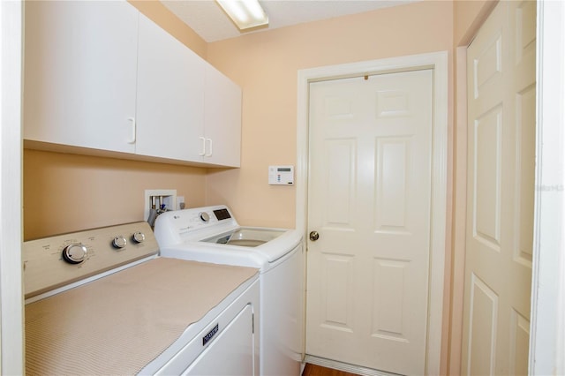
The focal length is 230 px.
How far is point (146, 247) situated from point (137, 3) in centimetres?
145

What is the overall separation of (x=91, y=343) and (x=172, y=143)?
0.93 m

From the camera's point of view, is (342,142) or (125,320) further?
(342,142)

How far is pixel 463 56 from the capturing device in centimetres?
140

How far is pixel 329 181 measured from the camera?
1809mm

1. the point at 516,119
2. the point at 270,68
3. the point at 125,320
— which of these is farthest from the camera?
the point at 270,68

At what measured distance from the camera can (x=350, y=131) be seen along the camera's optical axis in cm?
176

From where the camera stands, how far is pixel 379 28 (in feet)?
5.35

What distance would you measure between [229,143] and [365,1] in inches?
53.5

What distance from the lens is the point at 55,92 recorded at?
76cm

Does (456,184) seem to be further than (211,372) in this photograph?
Yes

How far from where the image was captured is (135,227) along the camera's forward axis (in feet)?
4.00

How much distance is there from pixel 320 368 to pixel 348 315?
46cm

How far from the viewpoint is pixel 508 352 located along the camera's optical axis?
0.88 meters

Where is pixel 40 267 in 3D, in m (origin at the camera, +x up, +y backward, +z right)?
(-0.28, -0.80, -0.85)

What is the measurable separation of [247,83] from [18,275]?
1.89 meters

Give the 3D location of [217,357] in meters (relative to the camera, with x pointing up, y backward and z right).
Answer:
(-0.57, -0.77, -0.22)

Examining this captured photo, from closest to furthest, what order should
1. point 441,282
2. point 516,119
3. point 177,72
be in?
1. point 516,119
2. point 177,72
3. point 441,282

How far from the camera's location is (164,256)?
1274mm

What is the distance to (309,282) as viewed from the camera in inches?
72.8

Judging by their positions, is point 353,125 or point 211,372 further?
point 353,125

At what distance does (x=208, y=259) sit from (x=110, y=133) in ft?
2.34

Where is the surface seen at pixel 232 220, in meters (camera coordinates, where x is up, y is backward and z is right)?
(-0.27, -1.91, -0.41)
